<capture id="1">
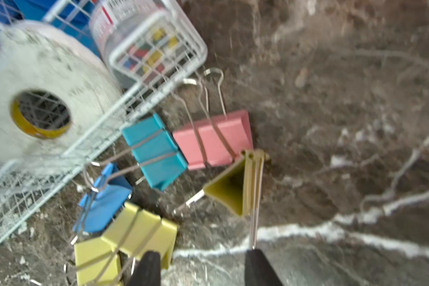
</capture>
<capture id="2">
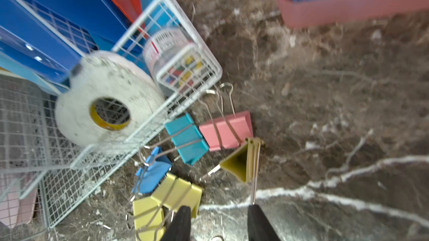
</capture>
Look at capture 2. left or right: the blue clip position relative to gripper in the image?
left
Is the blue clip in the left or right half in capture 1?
left
